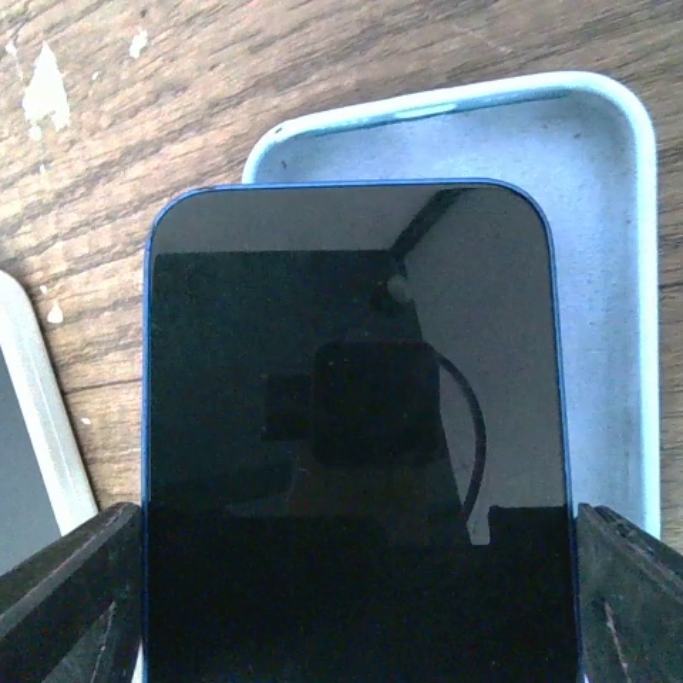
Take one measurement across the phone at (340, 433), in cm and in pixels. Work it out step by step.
True size ≈ 7.0 cm
Edge pixels: (143, 437), (562, 429)
Apparent size = √((562 − 143)² + (437 − 429)²) = 419 px
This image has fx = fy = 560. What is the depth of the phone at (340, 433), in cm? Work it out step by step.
Distance from the camera = focal length × true size ÷ apparent size = 560 × 7.0 ÷ 419 = 9.4 cm
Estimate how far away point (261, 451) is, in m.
0.09
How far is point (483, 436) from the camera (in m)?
0.09
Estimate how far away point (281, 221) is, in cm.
9.4
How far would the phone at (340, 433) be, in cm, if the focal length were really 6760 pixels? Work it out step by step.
Distance from the camera = focal length × true size ÷ apparent size = 6760 × 7.0 ÷ 419 = 112.9 cm
